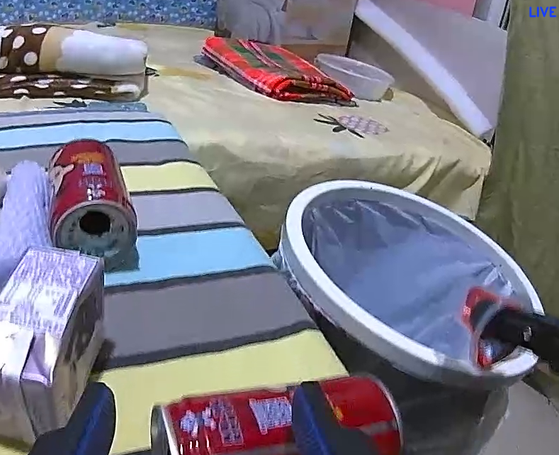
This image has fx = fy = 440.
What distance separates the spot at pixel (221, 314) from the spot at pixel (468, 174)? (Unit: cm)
Approx. 87.8 centimeters
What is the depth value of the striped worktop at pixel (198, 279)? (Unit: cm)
Approx. 25.7 centimeters
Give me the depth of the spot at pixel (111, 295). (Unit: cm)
Approx. 22.6 centimeters
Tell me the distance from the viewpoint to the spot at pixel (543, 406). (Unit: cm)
Approx. 97.8 centimeters
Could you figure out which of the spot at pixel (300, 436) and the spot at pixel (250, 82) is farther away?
The spot at pixel (250, 82)
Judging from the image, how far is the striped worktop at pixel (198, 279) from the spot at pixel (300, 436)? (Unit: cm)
Approx. 16.5 centimeters
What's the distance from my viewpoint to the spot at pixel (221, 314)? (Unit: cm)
Approx. 23.8 centimeters
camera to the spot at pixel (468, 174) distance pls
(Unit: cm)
Approx. 95.3 centimeters
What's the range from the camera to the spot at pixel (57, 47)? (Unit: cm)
Approx. 64.8 centimeters
